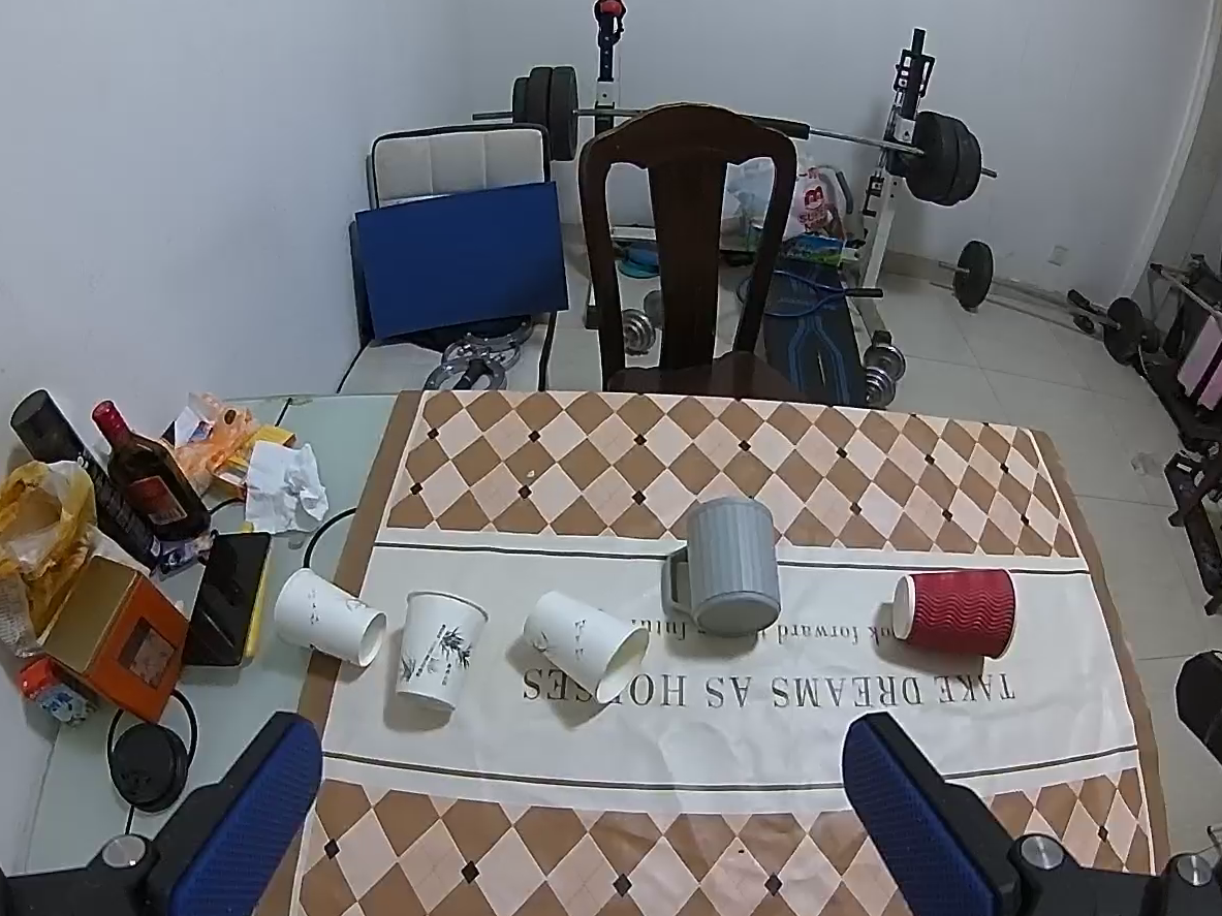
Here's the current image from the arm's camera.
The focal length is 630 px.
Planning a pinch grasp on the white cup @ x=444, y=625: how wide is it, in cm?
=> About 6.0 centimetres, judging by the image.
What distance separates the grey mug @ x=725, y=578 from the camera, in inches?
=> Maybe 20.4 inches.
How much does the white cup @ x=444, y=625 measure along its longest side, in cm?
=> It measures roughly 9.3 centimetres.
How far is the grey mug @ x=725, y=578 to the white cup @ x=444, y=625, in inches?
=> It comes to 9.3 inches.
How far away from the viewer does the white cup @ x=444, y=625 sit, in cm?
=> Maybe 51.0 centimetres.
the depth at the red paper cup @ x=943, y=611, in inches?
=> 19.7 inches from the camera.
